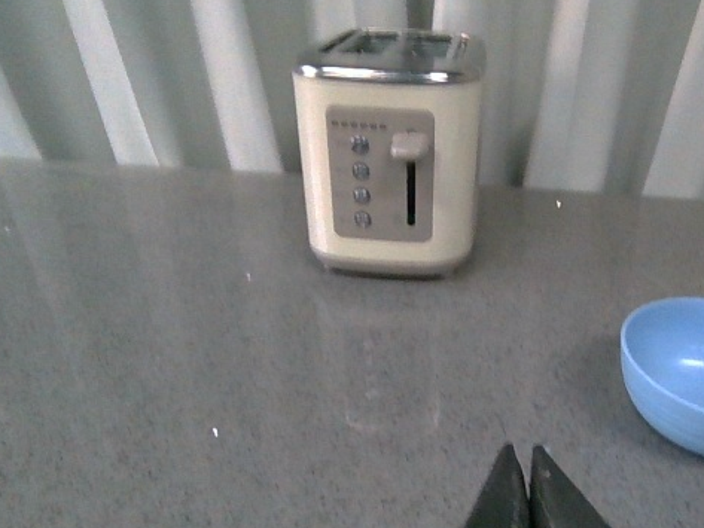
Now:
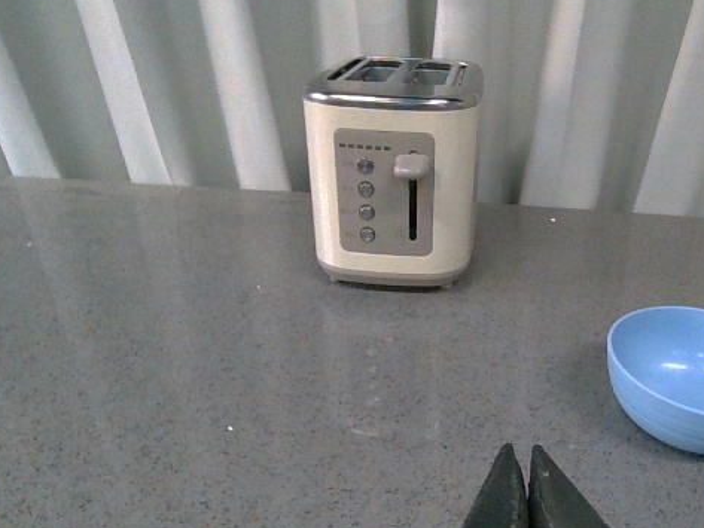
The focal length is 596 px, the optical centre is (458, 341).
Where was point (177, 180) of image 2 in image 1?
[165, 161]
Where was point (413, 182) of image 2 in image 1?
[411, 163]
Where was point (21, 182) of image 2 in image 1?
[1, 162]
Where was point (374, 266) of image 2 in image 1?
[370, 254]
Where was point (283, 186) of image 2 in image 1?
[275, 168]
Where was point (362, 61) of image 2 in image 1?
[357, 33]
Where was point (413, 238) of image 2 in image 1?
[411, 223]
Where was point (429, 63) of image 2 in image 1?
[428, 35]
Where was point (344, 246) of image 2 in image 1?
[338, 231]
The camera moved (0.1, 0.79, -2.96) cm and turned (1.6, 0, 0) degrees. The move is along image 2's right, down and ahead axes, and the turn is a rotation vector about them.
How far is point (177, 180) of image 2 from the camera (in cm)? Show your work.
Same point in image 1: (165, 161)
Lens distortion: small
Corrected for the turn = (165, 161) rotated by (-1.6, 0, 0) degrees = (167, 179)
Shift in x = 167 - 177 = -10 px
Pixels from centre = 167 - 458 = -291 px
Depth = (focal length × move right - pixels from centre × move ahead) / shift = (596 × 0.1 - (-291) × (-2.96)) / (-10) = (59.6 - 861.36) / (-10) = -801.76 / (-10) = 80.2 cm
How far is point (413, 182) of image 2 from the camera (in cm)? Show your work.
Same point in image 1: (411, 163)
Lens distortion: small
Corrected for the turn = (411, 163) rotated by (-1.6, 0, 0) degrees = (411, 181)
Shift in x = 411 - 413 = -2 px, too small to triangulate
Depth by eye ≈ 49.9 cm
